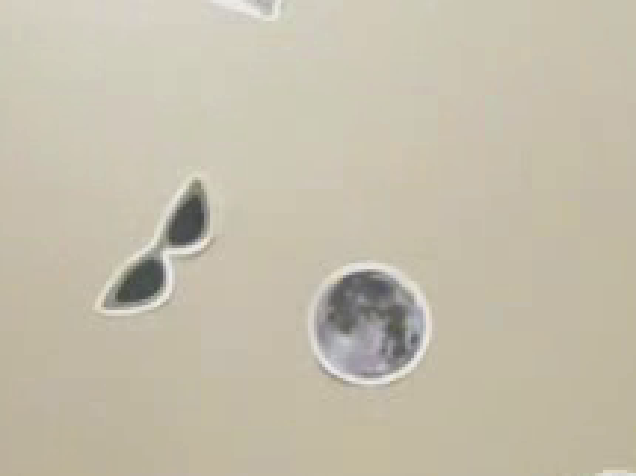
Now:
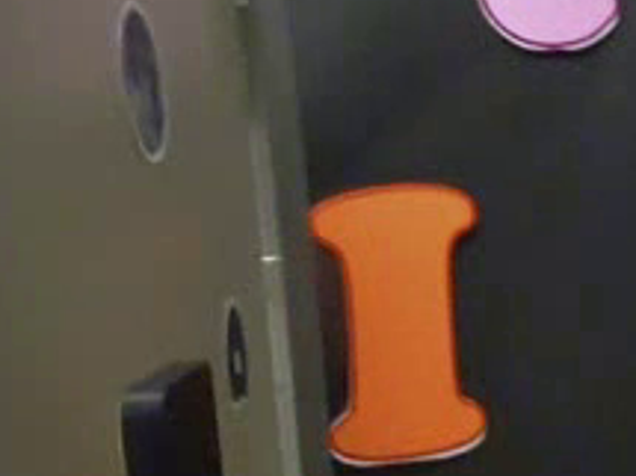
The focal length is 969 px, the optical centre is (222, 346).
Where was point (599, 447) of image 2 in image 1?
out of view
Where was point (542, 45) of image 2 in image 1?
out of view
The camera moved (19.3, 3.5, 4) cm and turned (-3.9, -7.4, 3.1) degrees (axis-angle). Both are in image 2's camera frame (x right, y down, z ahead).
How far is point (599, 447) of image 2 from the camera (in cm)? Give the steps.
In image 1: out of view, so can't triangulate
Depth by eye ≈ 92.3 cm
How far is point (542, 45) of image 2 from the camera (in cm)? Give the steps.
In image 1: out of view, so can't triangulate
Depth by eye ≈ 90.8 cm
